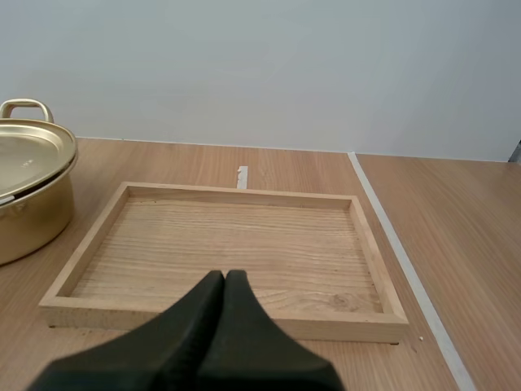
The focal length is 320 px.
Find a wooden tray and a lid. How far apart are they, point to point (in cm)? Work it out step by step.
Wooden tray: at (306, 248), depth ~ 30.1 cm
Lid: at (37, 148), depth ~ 29.8 cm
Offset across the image ~ 27.5 cm
Depth offset = 30.1 - 29.8 = 0.3 cm
Straight-line distance = sqrt(offset across the image**2 + depth offset**2) = sqrt(27.5**2 + 0.3**2) = 27.5 cm
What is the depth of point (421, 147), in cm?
48.7
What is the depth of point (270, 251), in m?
0.29
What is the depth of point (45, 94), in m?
0.44
